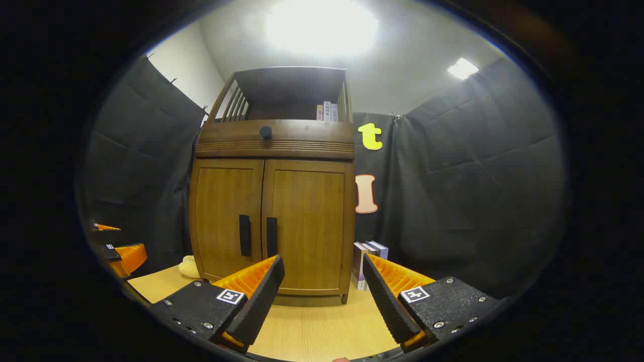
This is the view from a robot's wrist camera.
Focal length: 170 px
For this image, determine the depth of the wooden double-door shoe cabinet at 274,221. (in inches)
17.8

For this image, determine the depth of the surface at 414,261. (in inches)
29.0

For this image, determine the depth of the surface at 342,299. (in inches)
18.5

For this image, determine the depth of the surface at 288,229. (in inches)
18.5

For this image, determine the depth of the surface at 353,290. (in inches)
22.7

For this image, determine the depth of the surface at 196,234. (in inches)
17.1

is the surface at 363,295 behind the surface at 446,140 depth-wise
no

